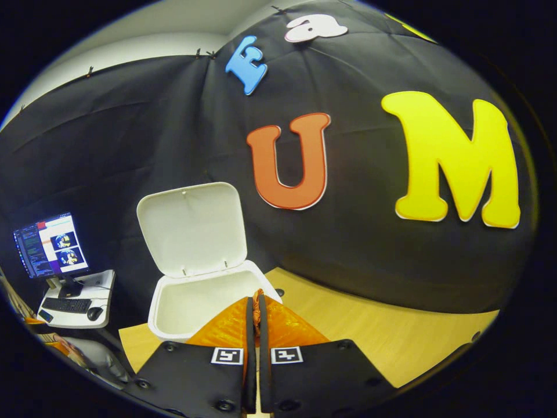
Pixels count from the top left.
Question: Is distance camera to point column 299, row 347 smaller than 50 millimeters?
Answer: No

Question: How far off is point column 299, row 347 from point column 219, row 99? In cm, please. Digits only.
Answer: 89.4

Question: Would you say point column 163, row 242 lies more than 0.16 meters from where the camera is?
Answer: Yes

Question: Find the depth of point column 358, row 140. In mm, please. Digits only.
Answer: 345

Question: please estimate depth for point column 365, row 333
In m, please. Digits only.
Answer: 0.351

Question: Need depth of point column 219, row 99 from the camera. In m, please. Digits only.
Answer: 0.656

